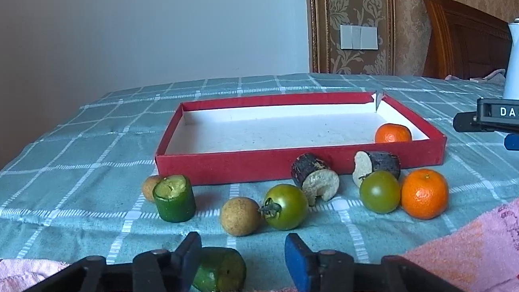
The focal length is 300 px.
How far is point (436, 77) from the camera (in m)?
1.090
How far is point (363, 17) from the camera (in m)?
0.946
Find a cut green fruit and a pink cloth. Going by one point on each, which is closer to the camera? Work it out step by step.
Cut green fruit: at (172, 193), depth ≈ 23.1 cm
Pink cloth: at (487, 258), depth ≈ 13.9 cm
Compare the depths: 13.9 < 23.1
Answer: pink cloth
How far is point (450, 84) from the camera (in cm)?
70.5
